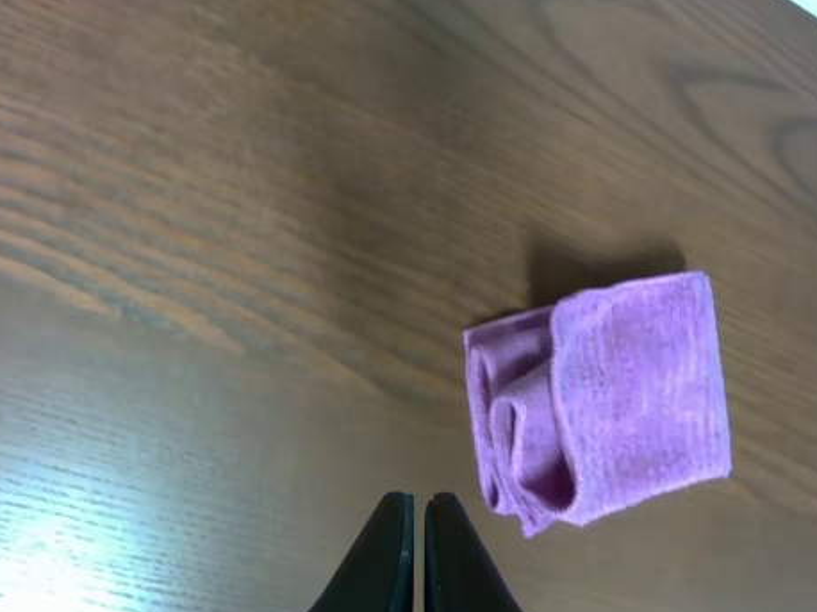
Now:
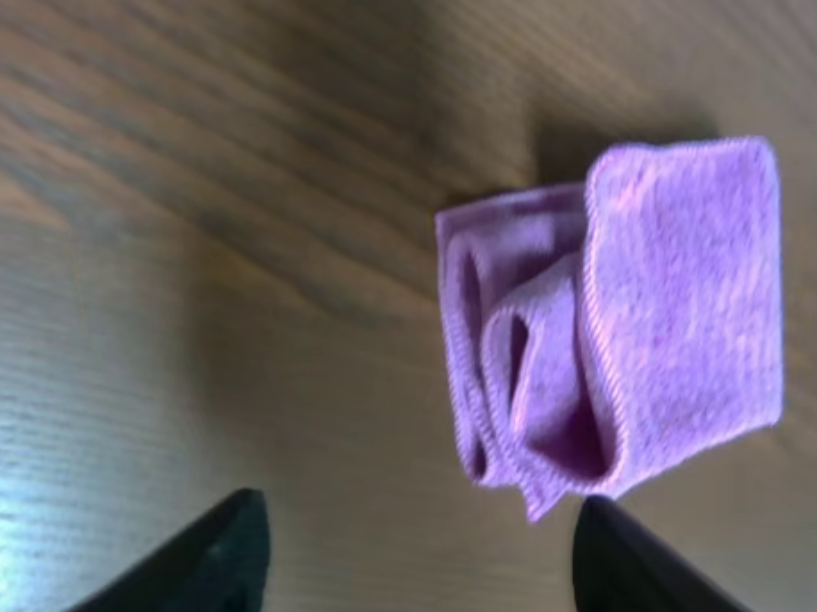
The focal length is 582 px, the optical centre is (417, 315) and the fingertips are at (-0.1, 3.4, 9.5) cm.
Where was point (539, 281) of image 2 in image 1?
[527, 377]
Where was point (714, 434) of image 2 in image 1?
[667, 482]
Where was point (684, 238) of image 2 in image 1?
[635, 343]
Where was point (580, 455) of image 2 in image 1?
[560, 494]
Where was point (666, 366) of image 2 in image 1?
[626, 433]
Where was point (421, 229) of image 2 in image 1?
[454, 340]
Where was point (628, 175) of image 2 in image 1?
[585, 307]
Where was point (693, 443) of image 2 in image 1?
[648, 488]
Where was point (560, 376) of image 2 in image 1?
[546, 440]
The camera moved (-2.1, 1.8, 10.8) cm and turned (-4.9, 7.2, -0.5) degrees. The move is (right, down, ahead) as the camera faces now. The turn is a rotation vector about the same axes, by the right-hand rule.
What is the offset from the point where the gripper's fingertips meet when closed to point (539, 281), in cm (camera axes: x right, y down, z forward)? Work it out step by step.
Match in image 1: (527, 377)
Lens distortion: small
With the camera's turn undone = (527, 377) rotated by (4.9, -7.2, 0.5) degrees = (452, 327)
Parallax in x = 452 - 539 = -87 px
Pixels from centre = 452 - 417 = 35 px
Depth = (focal length * move right - pixels from centre * move ahead) / parallax = (582 * (-2.1) - 35 * 10.8) / (-87) = (-1222.2 - 378) / (-87) = -1600.2 / (-87) = 18.4 cm
Right of the camera = (x - centre x) * depth / focal length = (539 - 417) * 18.4 / 582 = 3.9 cm
Down from the camera = (y - centre y) * depth / focal length = (281 - 315) * 18.4 / 582 = -1.1 cm
From the fingertips = (right, down, depth) - fingertips = (3.9, -1.1, 18.4) - (-0.1, 3.4, 9.5) = (4.0, -4.5, 8.9) cm
Between the fingers? no
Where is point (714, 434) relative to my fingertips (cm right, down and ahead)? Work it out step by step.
Match in image 1: (667, 482)
Lens distortion: small
With the camera's turn undone = (667, 482) rotated by (4.9, -7.2, 0.5) degrees = (579, 425)
Parallax in x = 579 - 714 = -135 px
Pixels from centre = 579 - 417 = 162 px
Depth = (focal length * move right - pixels from centre * move ahead) / parallax = (582 * (-2.1) - 162 * 10.8) / (-135) = (-1222.2 - 1749.6) / (-135) = -2971.8 / (-135) = 22.0 cm
Right of the camera = (x - centre x) * depth / focal length = (714 - 417) * 22.0 / 582 = 11.2 cm
Down from the camera = (y - centre y) * depth / focal length = (434 - 315) * 22.0 / 582 = 4.5 cm
From the fingertips = (right, down, depth) - fingertips = (11.2, 4.5, 22.0) - (-0.1, 3.4, 9.5) = (11.3, 1.1, 12.5) cm
Between the fingers? no
